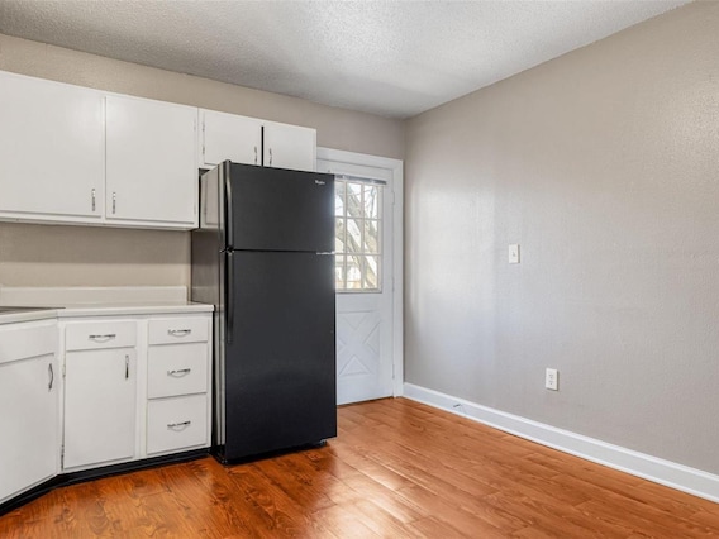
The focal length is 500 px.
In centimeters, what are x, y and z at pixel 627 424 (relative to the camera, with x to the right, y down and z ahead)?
(144, 83, 268)

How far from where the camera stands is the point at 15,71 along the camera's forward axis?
2.88 meters

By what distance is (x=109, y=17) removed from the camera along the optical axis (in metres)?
2.65

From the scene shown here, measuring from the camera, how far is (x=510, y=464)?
9.10 feet

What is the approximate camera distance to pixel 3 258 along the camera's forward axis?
9.25 feet

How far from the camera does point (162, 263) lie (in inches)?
129

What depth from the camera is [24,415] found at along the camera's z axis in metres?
2.30

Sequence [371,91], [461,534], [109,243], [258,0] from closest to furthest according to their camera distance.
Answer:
[461,534], [258,0], [109,243], [371,91]

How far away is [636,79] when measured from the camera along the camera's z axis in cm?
265

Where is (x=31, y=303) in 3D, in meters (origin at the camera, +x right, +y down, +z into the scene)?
(-1.85, 0.19, 2.88)

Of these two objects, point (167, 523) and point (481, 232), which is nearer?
point (167, 523)

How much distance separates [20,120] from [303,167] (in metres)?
1.61

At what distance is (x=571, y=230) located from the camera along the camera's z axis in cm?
297

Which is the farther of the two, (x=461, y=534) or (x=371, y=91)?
(x=371, y=91)

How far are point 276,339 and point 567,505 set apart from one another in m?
1.71

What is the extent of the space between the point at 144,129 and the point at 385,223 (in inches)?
80.2

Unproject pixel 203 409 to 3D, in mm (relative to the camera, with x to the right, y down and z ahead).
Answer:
(-889, 796, 2890)

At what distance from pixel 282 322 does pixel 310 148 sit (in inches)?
51.2

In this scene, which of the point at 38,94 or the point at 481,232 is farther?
the point at 481,232

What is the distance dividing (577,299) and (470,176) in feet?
4.06

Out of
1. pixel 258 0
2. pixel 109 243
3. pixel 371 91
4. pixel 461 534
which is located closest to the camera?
pixel 461 534

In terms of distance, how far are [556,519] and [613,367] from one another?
3.22 ft

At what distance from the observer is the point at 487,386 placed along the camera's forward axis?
3535 millimetres
